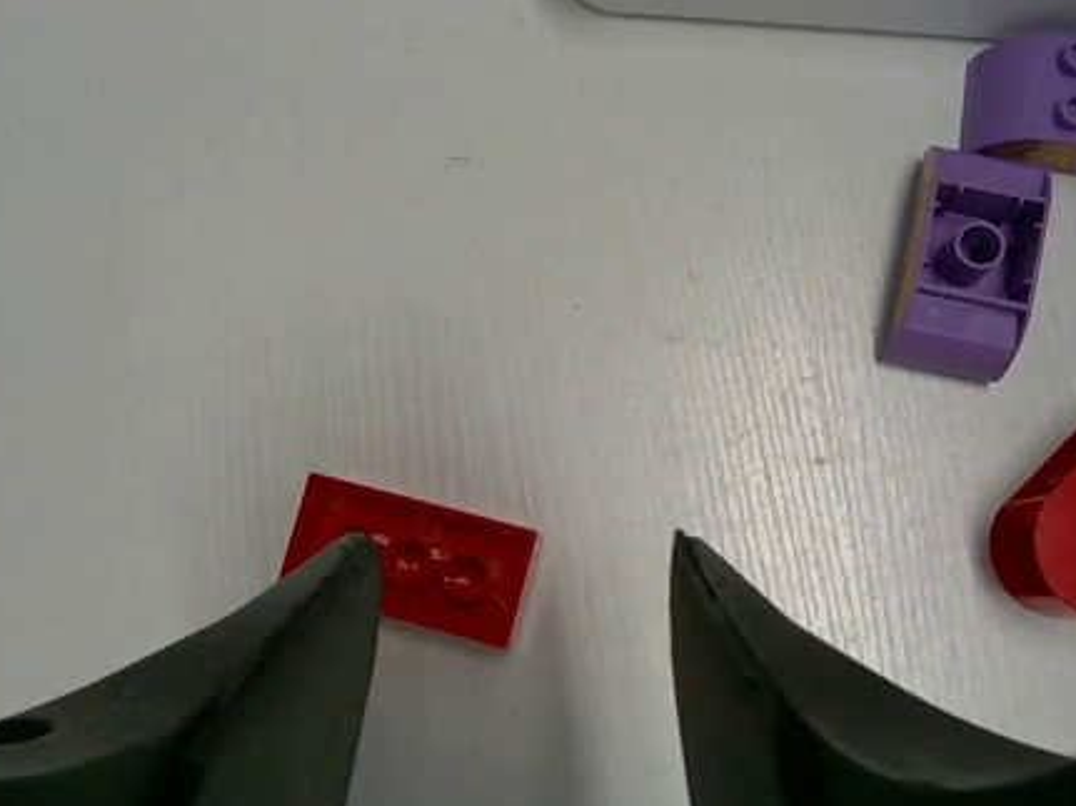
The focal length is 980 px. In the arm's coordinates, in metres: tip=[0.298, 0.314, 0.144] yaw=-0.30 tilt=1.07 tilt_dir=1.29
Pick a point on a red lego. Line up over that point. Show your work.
Red lego: at (455, 567)
Going straight down, the gripper lands at: (560, 593)
Offset right in the picture: about -0.027 m
Offset up in the picture: about 0.006 m
Picture right, in the arm's axes = (cos(yaw), sin(yaw)) = (cos(-0.30), sin(-0.30)) = (0.955, -0.296)
Picture up, in the arm's axes = (-sin(yaw), cos(yaw)) = (0.296, 0.955)
Move = offset right * picture right + offset up * picture up = -0.027 * (0.955, -0.296) + 0.006 * (0.296, 0.955) = (-0.024, 0.014) m
Goal = tip + move = (0.298, 0.314) + (-0.024, 0.014) = (0.274, 0.328) m
Length of the move = sqrt((-0.024)^2 + 0.014^2) = 0.028 m
Lined up before moving (within 0.02 m)? 0.028 >= 0.02, so no
